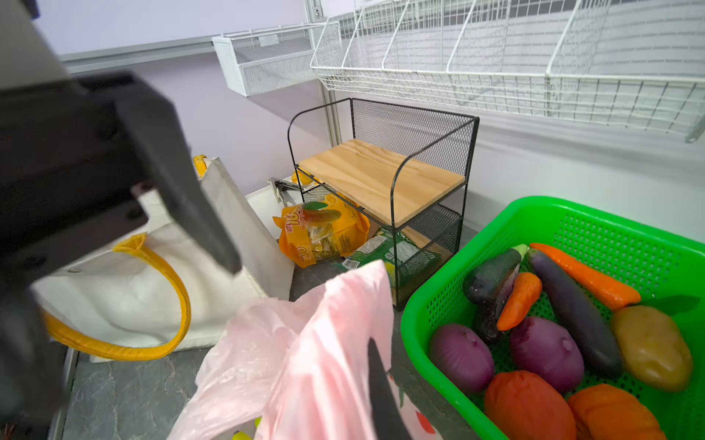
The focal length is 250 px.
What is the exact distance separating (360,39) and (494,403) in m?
0.68

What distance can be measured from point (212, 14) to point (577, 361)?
2.851 ft

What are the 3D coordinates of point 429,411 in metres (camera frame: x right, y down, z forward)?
(0.087, 0.225, 0.297)

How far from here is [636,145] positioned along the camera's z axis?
0.33 meters

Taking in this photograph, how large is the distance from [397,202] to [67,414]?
1.779ft

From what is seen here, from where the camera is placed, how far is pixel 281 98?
0.73 meters

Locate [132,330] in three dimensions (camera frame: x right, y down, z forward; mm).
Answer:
(-338, 169, 372)

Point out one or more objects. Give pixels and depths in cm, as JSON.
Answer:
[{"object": "cream canvas tote", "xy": [153, 297], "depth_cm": 33.0}]

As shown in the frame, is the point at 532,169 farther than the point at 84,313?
Yes

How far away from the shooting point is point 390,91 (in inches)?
17.10

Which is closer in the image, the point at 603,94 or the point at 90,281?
the point at 603,94

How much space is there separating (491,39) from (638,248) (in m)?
0.36

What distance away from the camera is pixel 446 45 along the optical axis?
44.7 cm

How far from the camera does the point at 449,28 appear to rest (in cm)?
42.8

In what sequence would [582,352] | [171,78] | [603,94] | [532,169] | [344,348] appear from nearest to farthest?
[344,348], [603,94], [582,352], [532,169], [171,78]

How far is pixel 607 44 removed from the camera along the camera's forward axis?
301 mm

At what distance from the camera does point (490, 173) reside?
497 mm

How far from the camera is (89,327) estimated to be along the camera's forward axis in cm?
35.5
